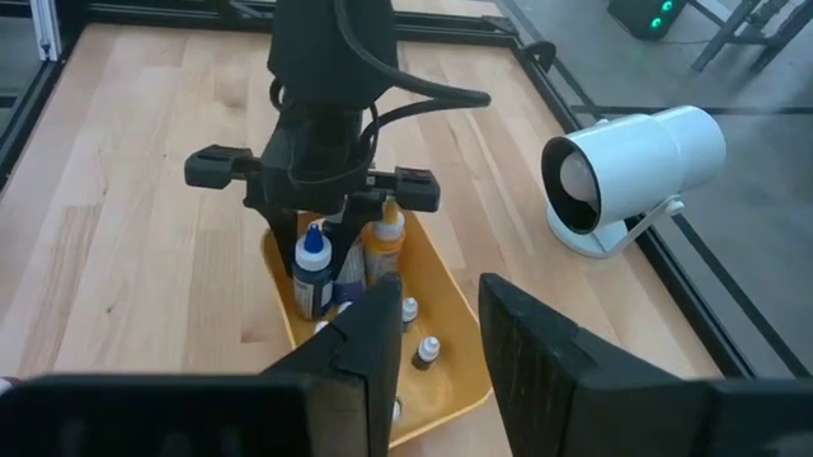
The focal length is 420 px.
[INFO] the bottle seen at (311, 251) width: 2.9 centimetres
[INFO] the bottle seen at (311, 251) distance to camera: 32.0 centimetres
